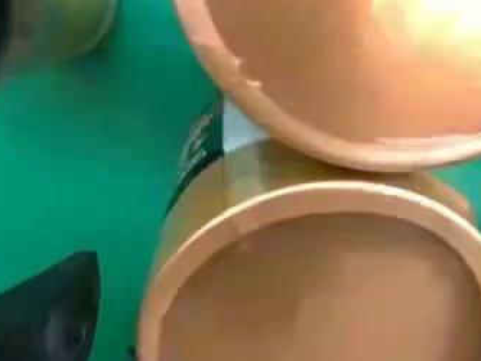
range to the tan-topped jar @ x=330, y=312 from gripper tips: 3.5 centimeters
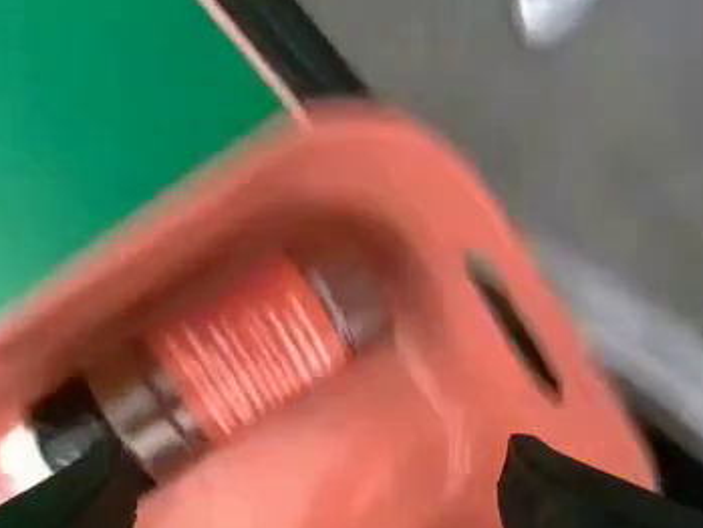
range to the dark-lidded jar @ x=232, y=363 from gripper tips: 8.5 centimeters
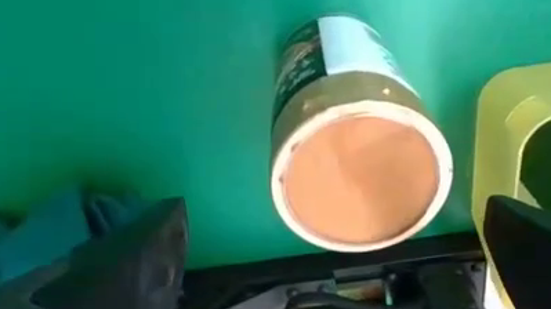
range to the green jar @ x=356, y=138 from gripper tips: 3.8 centimeters
